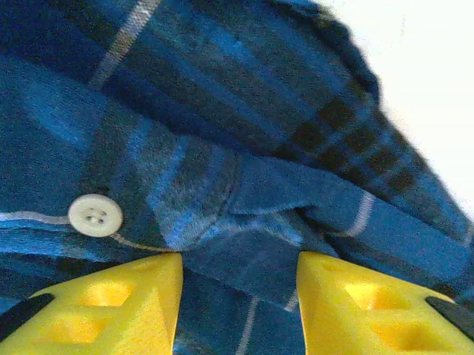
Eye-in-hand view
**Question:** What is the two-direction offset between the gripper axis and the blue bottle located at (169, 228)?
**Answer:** This photo doesn't show any blue bottle.

